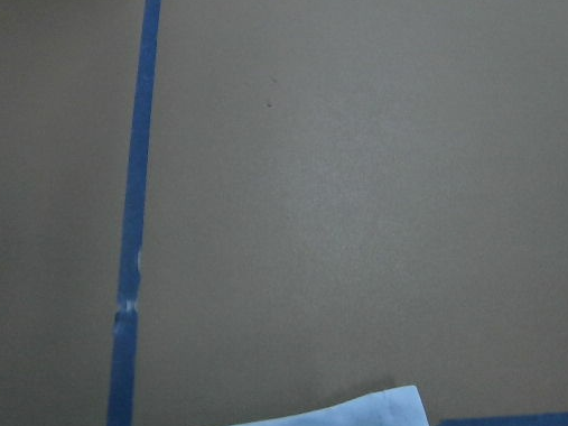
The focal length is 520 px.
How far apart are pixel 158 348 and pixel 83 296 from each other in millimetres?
43

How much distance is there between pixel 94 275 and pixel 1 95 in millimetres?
127

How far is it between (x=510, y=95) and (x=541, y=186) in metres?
0.073

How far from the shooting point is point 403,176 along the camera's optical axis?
0.298 m

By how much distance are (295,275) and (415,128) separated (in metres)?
0.128

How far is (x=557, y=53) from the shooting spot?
0.375 metres

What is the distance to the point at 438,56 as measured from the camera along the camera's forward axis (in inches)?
14.00

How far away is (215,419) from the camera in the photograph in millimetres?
221

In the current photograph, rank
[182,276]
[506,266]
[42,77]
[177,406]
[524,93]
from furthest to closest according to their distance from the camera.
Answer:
[524,93] > [42,77] > [506,266] > [182,276] > [177,406]

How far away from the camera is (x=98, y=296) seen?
240 millimetres

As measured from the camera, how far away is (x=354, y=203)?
28.5 centimetres

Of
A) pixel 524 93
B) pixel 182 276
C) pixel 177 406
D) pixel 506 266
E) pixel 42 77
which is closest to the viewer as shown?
pixel 177 406

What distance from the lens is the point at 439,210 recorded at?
11.41 inches

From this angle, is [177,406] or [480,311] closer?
[177,406]

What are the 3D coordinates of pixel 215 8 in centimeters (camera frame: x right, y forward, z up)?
(-4.7, 35.1, 14.0)

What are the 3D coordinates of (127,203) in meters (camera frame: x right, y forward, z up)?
(-0.080, 0.266, 0.005)

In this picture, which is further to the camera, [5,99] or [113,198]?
[5,99]

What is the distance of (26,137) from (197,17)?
13.8 centimetres

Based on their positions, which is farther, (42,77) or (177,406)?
(42,77)

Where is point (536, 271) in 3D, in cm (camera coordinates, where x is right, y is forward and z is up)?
(13.5, 27.7, -3.1)

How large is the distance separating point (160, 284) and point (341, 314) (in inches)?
3.44

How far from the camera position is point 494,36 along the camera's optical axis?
1.231 ft

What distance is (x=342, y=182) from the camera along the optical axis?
291mm
